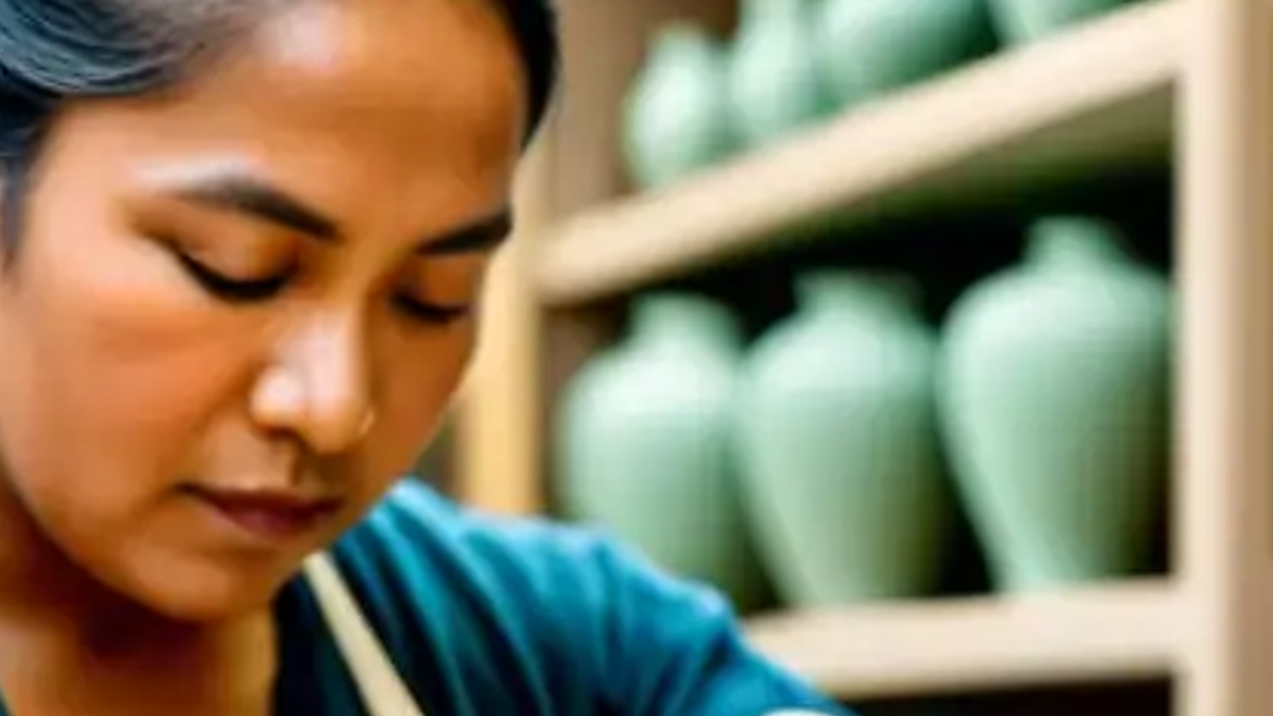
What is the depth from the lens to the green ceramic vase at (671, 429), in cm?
390.0
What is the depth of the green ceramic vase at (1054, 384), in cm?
319.7
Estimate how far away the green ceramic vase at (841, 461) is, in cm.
354.9
